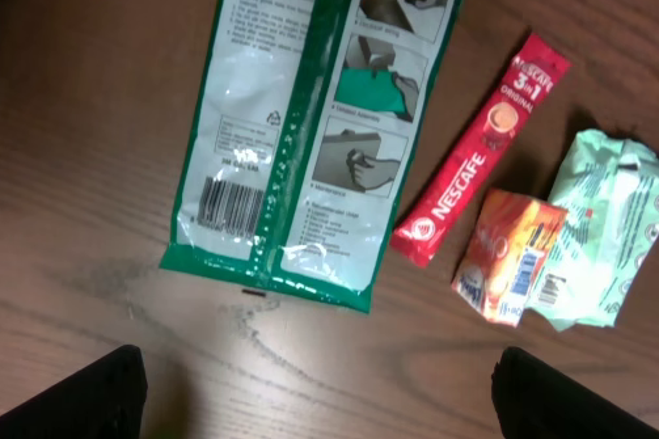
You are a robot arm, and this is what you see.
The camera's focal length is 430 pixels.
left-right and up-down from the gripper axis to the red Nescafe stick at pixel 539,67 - right: 13.5 cm / up: 4.2 cm
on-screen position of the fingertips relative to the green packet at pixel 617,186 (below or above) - below
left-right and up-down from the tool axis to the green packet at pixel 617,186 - right: 18.8 cm / down: 2.5 cm
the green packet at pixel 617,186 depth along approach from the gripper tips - 17.5 cm
